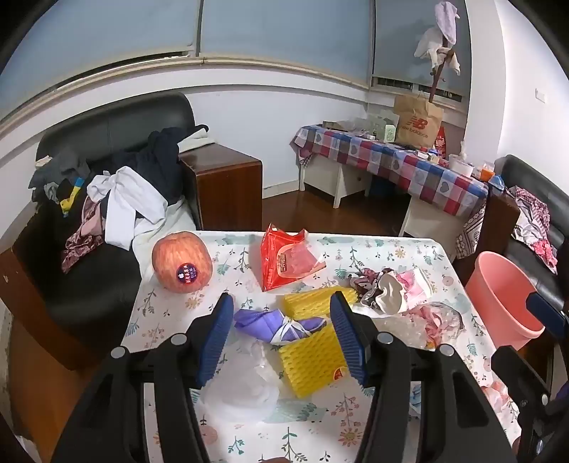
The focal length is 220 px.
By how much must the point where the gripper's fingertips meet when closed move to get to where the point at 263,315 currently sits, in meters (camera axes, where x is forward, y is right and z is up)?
(0.085, -0.019, -0.041)

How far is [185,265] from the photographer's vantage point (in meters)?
0.235

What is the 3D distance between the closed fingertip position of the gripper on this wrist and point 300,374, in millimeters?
98

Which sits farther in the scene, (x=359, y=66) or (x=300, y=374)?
(x=359, y=66)

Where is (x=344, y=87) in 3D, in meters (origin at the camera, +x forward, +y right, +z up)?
(1.405, 0.500, 1.255)

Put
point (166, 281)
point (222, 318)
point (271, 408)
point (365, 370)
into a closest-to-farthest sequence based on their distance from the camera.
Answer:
point (365, 370) < point (222, 318) < point (271, 408) < point (166, 281)

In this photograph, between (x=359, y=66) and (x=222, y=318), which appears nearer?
(x=222, y=318)

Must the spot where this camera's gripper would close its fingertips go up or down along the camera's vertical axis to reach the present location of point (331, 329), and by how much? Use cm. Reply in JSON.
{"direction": "down", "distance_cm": 5.4}

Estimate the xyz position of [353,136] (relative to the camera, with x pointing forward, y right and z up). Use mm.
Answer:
(1200, 439, 650)

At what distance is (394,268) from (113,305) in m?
0.606

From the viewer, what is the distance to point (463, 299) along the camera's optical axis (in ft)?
0.833

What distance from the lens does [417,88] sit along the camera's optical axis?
4.066ft

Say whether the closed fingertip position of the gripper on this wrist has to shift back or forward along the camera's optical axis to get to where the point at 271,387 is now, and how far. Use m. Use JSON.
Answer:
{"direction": "forward", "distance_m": 0.048}

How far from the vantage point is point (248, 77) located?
0.975 metres

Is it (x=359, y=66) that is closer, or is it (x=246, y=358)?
(x=246, y=358)

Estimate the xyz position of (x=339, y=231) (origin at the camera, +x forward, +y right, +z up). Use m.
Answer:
(1.286, 0.342, 0.062)

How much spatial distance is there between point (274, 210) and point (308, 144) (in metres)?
0.540

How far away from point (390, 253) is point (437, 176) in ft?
2.746

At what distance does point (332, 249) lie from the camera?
0.342 metres

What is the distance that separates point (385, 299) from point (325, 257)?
4.78 inches

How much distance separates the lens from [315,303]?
222 mm

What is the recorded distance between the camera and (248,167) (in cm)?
51.7

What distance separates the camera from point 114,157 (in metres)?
0.563

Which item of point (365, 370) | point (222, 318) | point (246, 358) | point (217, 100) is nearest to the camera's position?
point (365, 370)

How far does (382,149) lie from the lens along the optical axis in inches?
41.21

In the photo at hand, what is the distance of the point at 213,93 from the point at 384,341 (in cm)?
130.1

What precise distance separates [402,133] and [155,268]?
1.528m
